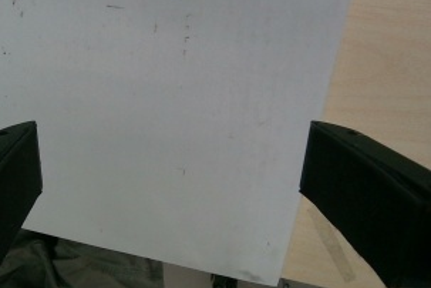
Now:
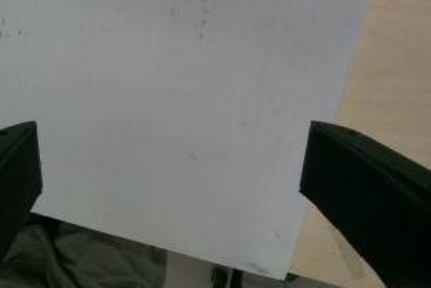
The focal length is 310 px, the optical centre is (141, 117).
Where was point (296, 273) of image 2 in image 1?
[288, 278]
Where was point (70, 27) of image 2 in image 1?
[54, 46]
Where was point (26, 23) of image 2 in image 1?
[10, 43]
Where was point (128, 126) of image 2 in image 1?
[117, 142]
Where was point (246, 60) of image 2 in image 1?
[230, 74]
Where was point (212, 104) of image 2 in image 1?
[199, 118]
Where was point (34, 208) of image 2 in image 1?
[28, 226]
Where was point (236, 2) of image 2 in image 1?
[218, 17]
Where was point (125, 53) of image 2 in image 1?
[111, 70]
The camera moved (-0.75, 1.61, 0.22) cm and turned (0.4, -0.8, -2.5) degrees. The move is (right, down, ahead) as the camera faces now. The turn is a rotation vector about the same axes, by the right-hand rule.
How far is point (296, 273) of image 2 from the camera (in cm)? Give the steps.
Match in image 1: (288, 278)
Lens distortion: small
Corrected for the turn = (288, 278) rotated by (-0.4, 0.8, 2.5) degrees = (287, 288)
Disparity in y = 288 - 273 = 15 px
Pixels from centre = 288 - 117 = 171 px
Depth = (focal length × move down - pixels from centre × move ahead) / disparity = (310 × 1.61 - 171 × 0.22) / 15 = (499.1 - 37.62) / 15 = 461.48 / 15 = 30.8 cm
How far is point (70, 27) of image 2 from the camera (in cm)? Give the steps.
Match in image 1: (54, 46)
Lens distortion: small
Corrected for the turn = (54, 46) rotated by (-0.4, 0.8, 2.5) degrees = (62, 45)
Disparity in y = 45 - 27 = 18 px
Pixels from centre = 45 - 117 = -72 px
Depth = (focal length × move down - pixels from centre × move ahead) / disparity = (310 × 1.61 - (-72) × 0.22) / 18 = (499.1 - (-15.84)) / 18 = 514.94 / 18 = 28.6 cm
